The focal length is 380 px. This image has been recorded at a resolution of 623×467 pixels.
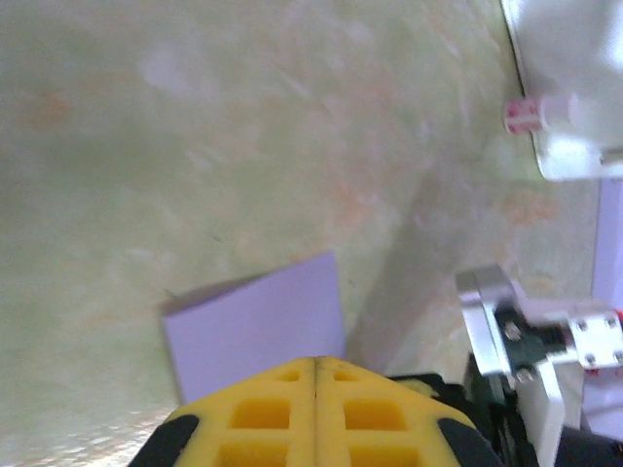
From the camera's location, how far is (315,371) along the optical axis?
8.1 cm

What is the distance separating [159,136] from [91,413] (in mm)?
108

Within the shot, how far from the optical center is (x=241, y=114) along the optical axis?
17.2 cm

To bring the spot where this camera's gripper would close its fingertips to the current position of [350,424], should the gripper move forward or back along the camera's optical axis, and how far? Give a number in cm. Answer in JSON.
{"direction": "back", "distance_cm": 2.3}

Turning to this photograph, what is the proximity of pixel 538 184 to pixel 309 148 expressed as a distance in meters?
0.321

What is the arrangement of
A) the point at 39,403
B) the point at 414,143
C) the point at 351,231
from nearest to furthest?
the point at 39,403, the point at 351,231, the point at 414,143

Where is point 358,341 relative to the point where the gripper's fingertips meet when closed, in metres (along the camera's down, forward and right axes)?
(0.037, 0.140, 0.028)

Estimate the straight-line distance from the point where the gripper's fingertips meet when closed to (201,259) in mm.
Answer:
87

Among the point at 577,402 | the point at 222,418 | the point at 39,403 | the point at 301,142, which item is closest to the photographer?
the point at 222,418

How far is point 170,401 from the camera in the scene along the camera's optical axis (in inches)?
6.32

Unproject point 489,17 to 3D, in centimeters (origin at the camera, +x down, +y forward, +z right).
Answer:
(-17.6, 31.0, 14.5)

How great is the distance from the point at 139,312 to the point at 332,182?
11.6 cm

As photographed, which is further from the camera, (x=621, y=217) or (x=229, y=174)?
(x=621, y=217)

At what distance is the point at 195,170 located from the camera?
160mm

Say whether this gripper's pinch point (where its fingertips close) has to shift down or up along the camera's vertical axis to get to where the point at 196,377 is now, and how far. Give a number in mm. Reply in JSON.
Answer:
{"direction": "down", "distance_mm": 34}

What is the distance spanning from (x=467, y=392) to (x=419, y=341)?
7.6 cm

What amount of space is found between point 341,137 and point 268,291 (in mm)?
93

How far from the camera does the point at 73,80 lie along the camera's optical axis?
13.0 cm

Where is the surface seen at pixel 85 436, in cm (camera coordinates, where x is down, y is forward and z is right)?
(7.5, 14.0, -8.4)

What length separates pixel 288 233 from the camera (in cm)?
19.4

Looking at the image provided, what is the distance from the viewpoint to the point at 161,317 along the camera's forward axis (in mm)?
155

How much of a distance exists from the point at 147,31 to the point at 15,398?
0.138 m

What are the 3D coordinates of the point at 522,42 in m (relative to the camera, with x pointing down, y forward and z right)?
(-0.166, 0.330, 0.184)

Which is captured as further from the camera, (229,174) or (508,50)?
(508,50)

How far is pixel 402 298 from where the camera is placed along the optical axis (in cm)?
26.1

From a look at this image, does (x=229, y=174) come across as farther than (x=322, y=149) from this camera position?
No

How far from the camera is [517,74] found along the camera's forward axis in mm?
351
